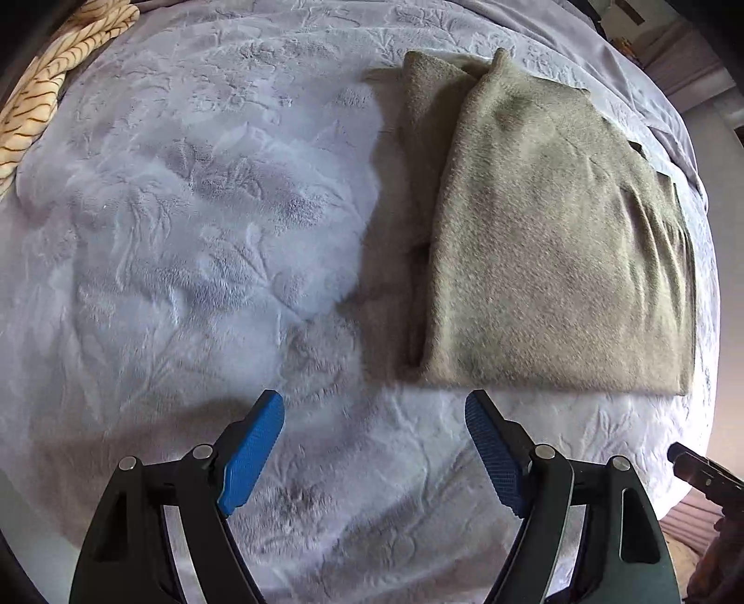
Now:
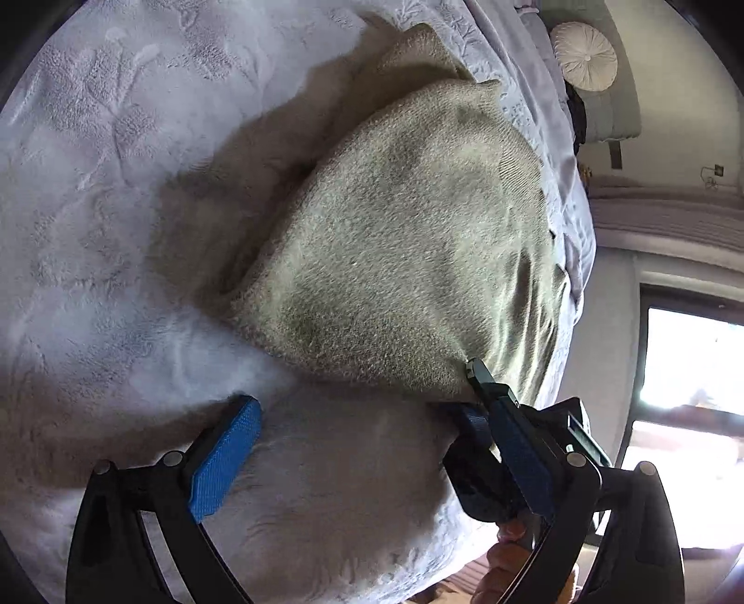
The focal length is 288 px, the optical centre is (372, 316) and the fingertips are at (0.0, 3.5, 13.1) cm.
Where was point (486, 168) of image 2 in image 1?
[549, 145]
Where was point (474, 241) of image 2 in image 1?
[576, 217]
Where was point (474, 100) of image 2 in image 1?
[499, 92]
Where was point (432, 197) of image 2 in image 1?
[521, 214]
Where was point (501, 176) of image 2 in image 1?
[566, 138]
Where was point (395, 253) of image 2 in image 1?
[517, 274]
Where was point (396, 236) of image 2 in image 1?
[512, 261]
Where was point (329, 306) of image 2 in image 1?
[481, 340]
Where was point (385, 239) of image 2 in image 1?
[505, 269]
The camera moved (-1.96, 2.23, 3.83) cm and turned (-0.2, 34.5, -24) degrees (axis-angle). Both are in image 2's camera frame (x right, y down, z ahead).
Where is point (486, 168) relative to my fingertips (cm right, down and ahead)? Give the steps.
Match in image 1: (549, 145)
Lens distortion: too large to triangulate
Depth ≈ 16.1 cm
Right of the camera ≈ 7.5 cm
Down from the camera ≈ -9.8 cm
From the fingertips = (right, down, depth) - fingertips = (7.5, -9.8, 16.1) - (0.0, 3.5, 13.1) = (7.5, -13.3, 3.0) cm
Is that point where the fingertips would close? no
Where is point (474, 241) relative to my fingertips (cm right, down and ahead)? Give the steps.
Match in image 1: (576, 217)
Lens distortion: too large to triangulate
Depth ≈ 16.5 cm
Right of the camera ≈ 6.3 cm
Down from the camera ≈ -4.6 cm
From the fingertips = (right, down, depth) - fingertips = (6.3, -4.6, 16.5) - (0.0, 3.5, 13.1) = (6.3, -8.1, 3.4) cm
Is that point where the fingertips would close? no
